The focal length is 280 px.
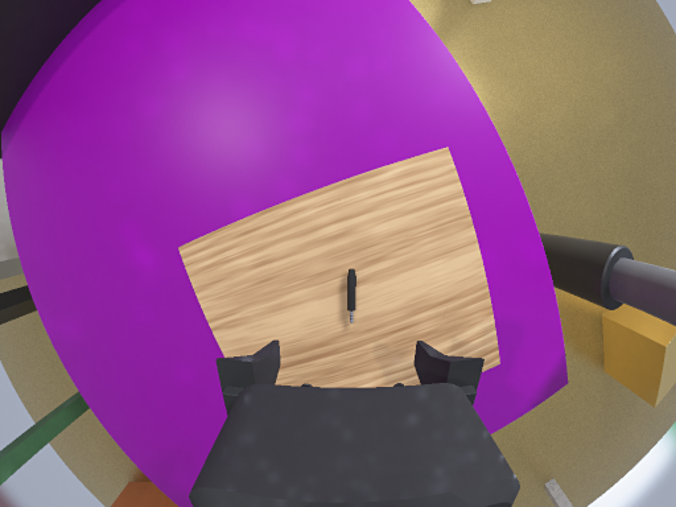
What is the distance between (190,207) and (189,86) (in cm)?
14.3

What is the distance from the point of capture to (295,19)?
23.9 cm

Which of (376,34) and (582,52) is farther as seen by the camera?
(582,52)

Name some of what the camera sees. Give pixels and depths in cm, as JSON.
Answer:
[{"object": "plug", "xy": [351, 293], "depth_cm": 27.0}]

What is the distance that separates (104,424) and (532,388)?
0.712 metres

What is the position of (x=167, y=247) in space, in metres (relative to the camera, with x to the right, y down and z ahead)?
(-0.192, -0.007, 0.279)

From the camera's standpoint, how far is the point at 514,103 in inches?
41.30

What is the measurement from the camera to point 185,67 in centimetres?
24.9

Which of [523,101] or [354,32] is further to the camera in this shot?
[523,101]

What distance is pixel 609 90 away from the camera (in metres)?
0.978

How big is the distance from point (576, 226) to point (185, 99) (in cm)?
166.2

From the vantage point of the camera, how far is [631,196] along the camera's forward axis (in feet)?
3.503

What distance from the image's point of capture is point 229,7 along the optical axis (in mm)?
236

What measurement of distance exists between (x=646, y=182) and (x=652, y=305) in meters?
2.000

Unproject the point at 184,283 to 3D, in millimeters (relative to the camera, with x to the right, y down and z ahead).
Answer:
(-172, 33, 284)

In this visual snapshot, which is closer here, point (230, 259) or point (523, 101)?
point (230, 259)

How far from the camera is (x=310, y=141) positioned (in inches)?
10.23

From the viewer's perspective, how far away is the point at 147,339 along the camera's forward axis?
298 mm
